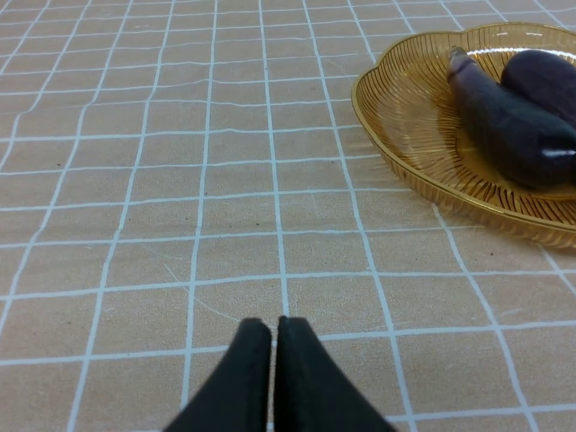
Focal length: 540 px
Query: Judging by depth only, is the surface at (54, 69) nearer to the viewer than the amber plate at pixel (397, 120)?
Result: nope
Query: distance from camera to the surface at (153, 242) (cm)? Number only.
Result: 30.8
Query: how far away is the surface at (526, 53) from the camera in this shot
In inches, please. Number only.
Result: 15.4
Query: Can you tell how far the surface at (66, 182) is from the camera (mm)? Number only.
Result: 351
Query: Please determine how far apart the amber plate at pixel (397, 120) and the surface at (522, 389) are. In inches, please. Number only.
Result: 8.2
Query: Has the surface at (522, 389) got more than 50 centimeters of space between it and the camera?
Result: nope
